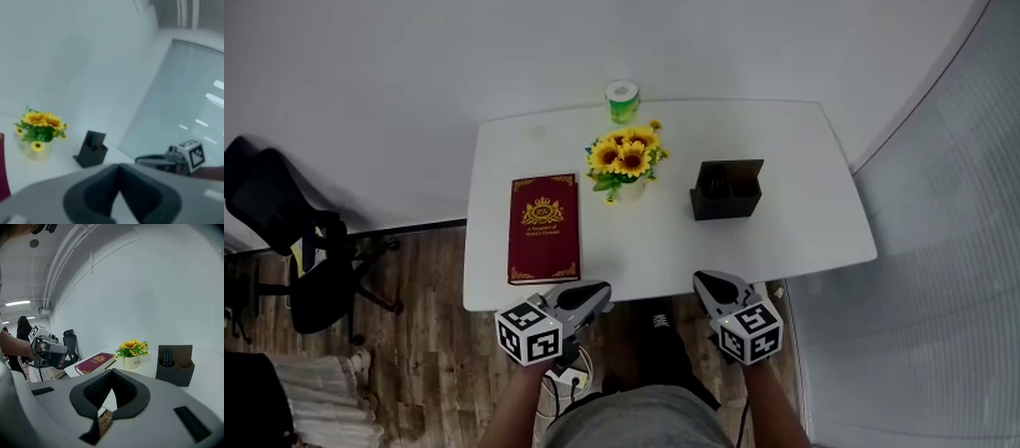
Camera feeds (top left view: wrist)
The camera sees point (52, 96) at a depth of 0.576 meters.
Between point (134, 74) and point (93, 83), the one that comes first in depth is point (93, 83).
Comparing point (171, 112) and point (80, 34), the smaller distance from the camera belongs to point (80, 34).
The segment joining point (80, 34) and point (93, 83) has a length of 0.368 meters.
